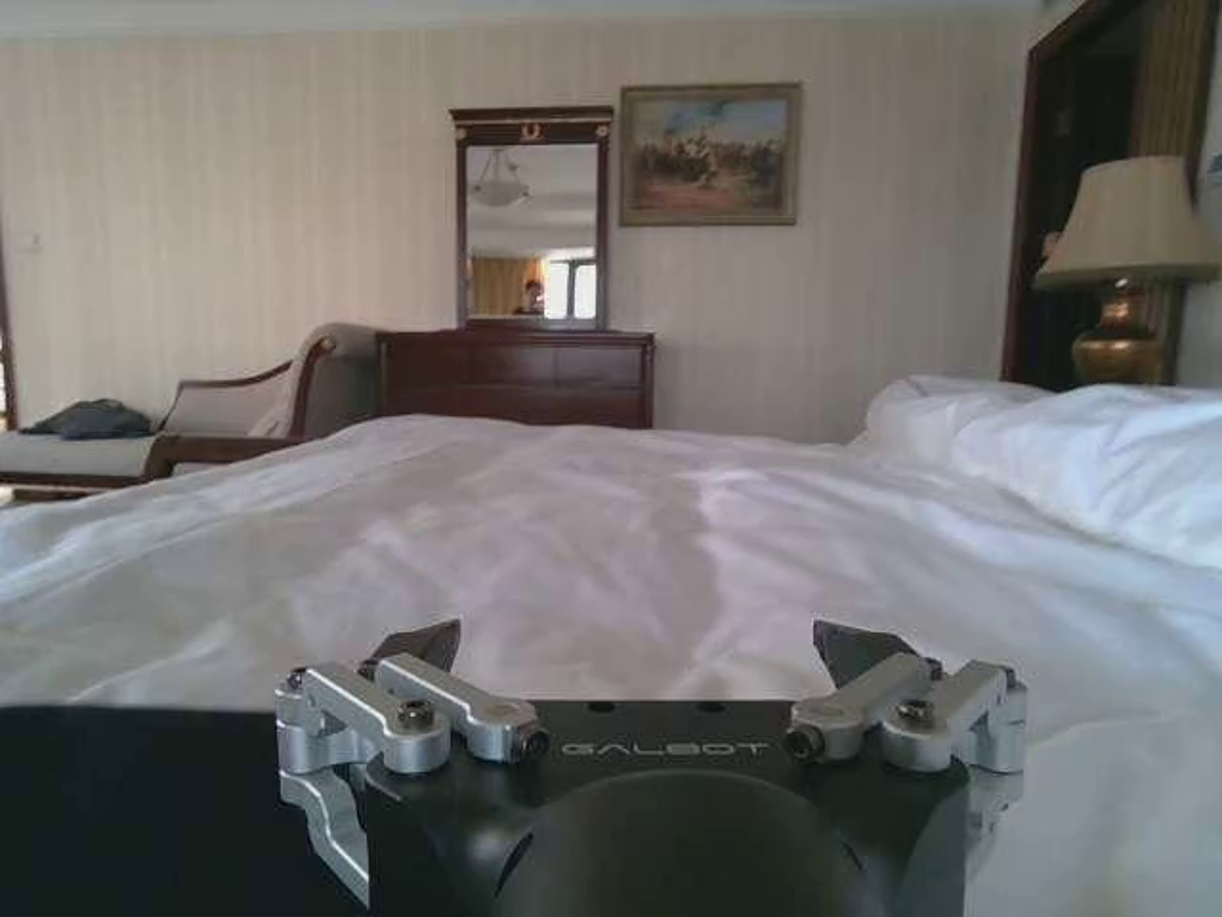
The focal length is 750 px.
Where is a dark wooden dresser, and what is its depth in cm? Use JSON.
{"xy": [527, 377], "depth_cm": 309.9}
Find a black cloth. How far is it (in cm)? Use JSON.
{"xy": [104, 419], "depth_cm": 325.1}
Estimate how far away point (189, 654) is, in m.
0.390
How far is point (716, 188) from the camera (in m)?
3.374
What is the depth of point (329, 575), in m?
0.519
